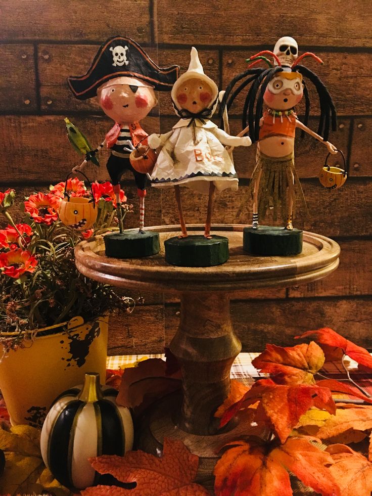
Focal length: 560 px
Find the distance between the tribal costume figurine @ column 279, row 124 and the camera.
(A) 1096 millimetres
(B) 619 millimetres
(B)
Which is further off, the pirate figurine @ column 126, row 136 or the round wooden tray?
(A) the round wooden tray
(B) the pirate figurine
(B)
What's the depth of the black and white striped pumpkin in this frame?
(A) 1249 millimetres
(B) 588 millimetres
(B)
How do the point at column 49, row 115 and the ghost figurine @ column 195, row 142 compare, which is closer to the camera?
(A) the ghost figurine @ column 195, row 142
(B) the point at column 49, row 115
(A)
Distance of the wooden pedestal stand from the lens?
(A) 418 millimetres
(B) 290 millimetres
(C) 868 millimetres
(D) 602 millimetres
(D)
Tell me which of the point at column 118, row 111 and the point at column 278, row 30 is more distant from the lens.
(A) the point at column 278, row 30
(B) the point at column 118, row 111
(A)
